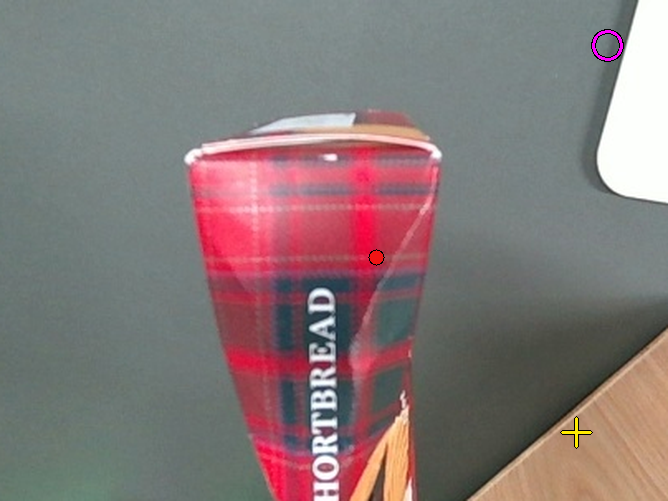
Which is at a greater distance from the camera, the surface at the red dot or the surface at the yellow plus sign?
Between the surface at the red dot and the surface at the yellow plus sign, the greater distance from the camera belongs to the surface at the yellow plus sign.

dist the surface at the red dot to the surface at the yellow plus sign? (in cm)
Measured in 3D, the distance from the surface at the red dot to the surface at the yellow plus sign is 52.7 centimeters.

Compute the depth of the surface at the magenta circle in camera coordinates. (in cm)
The estimated depth of the surface at the magenta circle from the camera is 50.5 centimeters.

